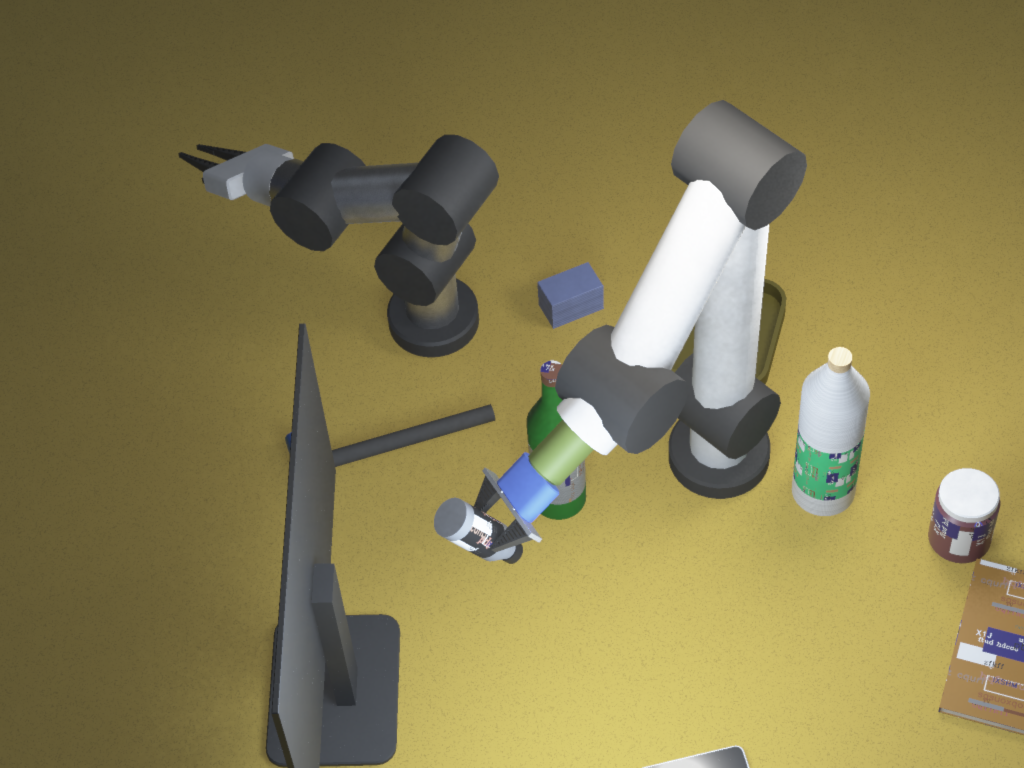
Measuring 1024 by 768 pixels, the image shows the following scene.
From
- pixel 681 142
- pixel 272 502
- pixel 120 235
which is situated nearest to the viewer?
pixel 681 142

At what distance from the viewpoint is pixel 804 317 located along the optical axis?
3178 millimetres

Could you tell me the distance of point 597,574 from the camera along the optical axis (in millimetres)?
2939

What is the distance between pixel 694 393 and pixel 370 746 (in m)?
0.633

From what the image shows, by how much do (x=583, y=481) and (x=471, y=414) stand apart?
21.5cm

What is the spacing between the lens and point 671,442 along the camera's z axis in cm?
301.8

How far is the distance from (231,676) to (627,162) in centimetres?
104.6

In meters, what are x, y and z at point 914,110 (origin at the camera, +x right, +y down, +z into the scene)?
(0.635, -0.431, 3.406)

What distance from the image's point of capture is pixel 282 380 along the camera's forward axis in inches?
124.27

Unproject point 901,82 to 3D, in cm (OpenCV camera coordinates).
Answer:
(62.1, -48.1, 344.2)

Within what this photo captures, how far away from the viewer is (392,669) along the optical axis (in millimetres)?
2858

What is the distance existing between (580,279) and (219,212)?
0.595 metres

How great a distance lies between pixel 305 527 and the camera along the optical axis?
258.8cm

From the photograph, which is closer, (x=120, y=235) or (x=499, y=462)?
(x=499, y=462)

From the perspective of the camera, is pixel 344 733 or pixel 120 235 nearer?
pixel 344 733

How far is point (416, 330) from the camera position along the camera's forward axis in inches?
124.18

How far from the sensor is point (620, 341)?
255.1cm
